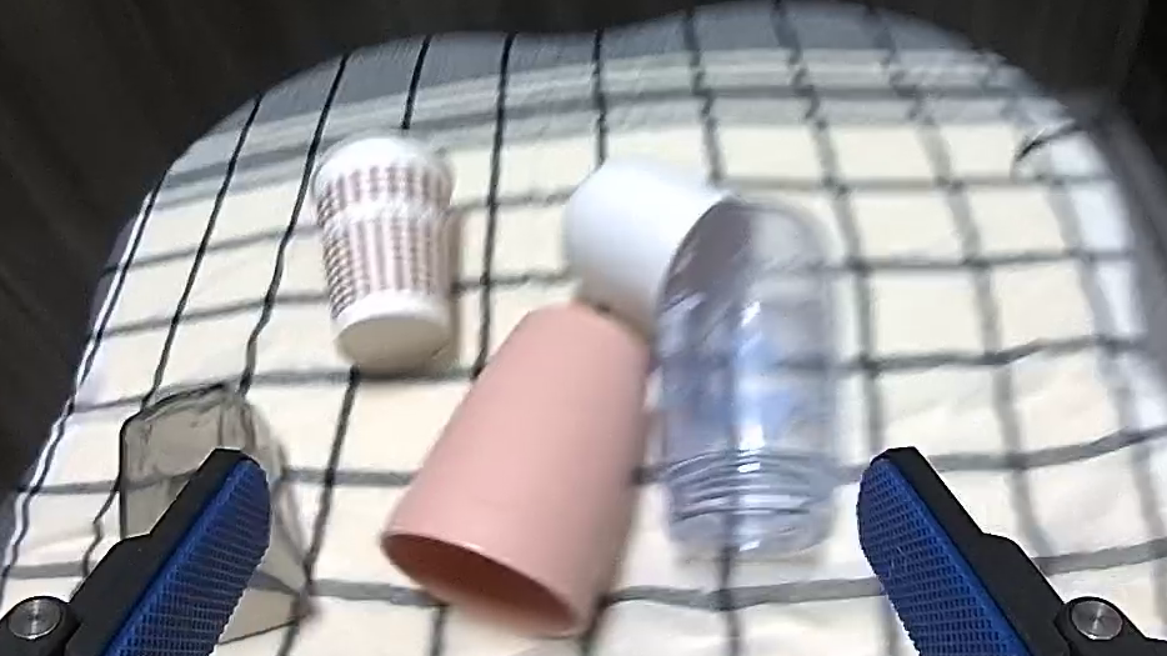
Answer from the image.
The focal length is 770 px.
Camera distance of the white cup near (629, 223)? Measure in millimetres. 310 millimetres
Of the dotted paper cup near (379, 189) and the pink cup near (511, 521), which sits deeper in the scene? The dotted paper cup
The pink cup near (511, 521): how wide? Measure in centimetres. 7.0 centimetres
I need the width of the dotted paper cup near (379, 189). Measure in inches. 2.3 inches
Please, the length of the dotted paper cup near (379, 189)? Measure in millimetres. 111 millimetres
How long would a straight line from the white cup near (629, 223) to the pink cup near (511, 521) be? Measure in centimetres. 13.4 centimetres
